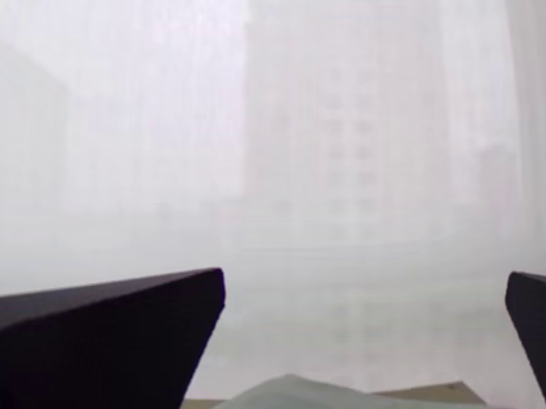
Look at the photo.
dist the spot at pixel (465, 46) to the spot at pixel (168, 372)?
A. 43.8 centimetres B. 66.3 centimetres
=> B
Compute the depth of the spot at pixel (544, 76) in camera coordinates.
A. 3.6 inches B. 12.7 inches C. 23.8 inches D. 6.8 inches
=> C
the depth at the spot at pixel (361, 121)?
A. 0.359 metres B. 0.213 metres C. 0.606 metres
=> C
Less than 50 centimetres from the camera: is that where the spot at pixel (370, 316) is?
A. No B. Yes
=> A
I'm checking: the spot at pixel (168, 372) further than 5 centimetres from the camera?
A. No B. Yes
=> B
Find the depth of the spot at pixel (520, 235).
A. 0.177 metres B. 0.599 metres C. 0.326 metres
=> B
